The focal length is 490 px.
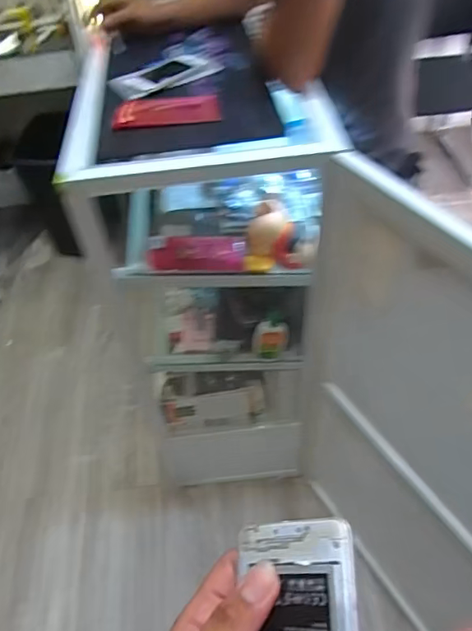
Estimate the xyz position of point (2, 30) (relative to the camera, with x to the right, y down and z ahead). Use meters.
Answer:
(-0.795, -0.970, 1.677)

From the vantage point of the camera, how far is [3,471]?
59.99 inches

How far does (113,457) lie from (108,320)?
0.521 metres

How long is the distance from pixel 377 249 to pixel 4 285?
177.3 cm

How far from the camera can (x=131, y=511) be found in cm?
138.0

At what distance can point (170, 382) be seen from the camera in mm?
1258

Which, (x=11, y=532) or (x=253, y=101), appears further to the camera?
(x=11, y=532)

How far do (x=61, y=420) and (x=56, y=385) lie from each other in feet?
0.456

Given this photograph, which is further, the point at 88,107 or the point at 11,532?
the point at 11,532

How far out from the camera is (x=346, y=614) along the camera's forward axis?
225 mm

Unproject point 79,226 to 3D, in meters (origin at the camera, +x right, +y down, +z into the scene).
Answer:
(-0.236, -0.134, 0.737)

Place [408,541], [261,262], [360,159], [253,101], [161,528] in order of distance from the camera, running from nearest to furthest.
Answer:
[360,159] < [253,101] < [261,262] < [408,541] < [161,528]

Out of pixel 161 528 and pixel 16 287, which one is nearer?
pixel 161 528

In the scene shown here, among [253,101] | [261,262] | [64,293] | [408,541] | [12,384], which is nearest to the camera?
[253,101]

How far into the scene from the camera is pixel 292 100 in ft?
2.571

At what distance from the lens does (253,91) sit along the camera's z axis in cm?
79.9

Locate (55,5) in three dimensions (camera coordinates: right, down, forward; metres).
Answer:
(-0.634, -1.086, 1.734)

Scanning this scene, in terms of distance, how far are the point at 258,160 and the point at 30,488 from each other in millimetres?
1276

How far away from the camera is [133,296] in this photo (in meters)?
1.911

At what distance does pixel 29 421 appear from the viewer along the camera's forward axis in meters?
1.635

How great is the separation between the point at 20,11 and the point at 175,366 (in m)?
1.416

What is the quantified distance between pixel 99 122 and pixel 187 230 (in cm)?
48.9

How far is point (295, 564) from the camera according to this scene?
25.0 cm
